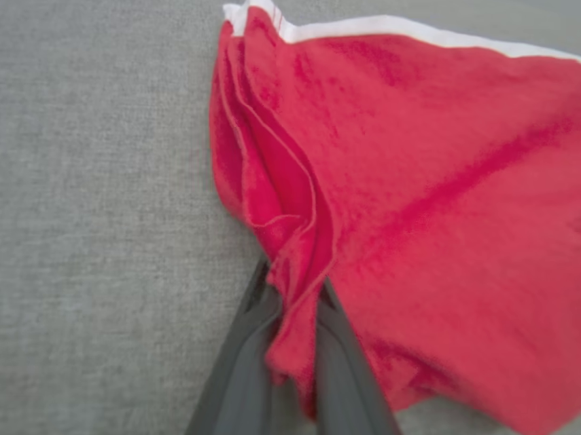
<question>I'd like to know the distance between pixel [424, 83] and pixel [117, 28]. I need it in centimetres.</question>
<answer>14.1 centimetres</answer>
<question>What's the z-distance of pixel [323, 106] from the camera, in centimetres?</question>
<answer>14.1 centimetres</answer>
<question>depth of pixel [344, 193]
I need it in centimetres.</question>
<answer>11.8 centimetres</answer>
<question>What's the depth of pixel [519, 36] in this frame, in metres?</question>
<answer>0.236 metres</answer>
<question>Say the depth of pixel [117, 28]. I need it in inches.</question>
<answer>5.9 inches</answer>
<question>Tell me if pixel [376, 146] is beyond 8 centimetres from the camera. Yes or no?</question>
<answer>yes</answer>
